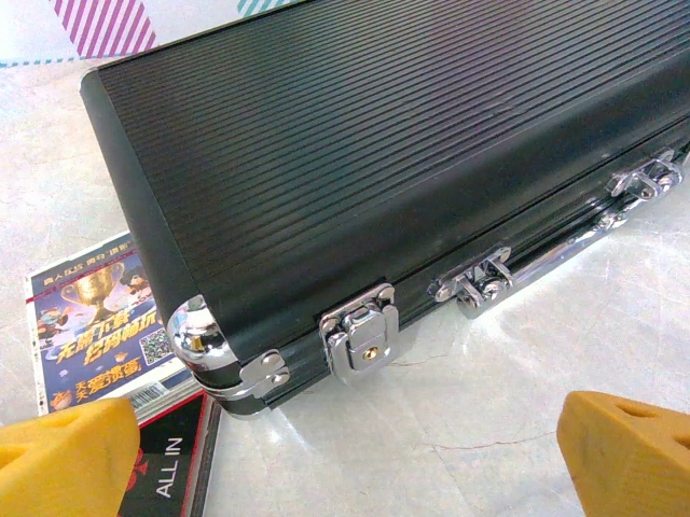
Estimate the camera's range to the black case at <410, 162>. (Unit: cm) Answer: 14.7 centimetres
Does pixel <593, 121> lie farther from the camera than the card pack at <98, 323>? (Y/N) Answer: N
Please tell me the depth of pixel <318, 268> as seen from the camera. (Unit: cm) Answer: 12.3 centimetres
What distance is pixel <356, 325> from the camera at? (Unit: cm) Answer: 13.2 centimetres
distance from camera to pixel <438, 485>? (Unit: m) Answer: 0.144 metres
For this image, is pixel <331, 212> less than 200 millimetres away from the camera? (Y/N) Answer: Y
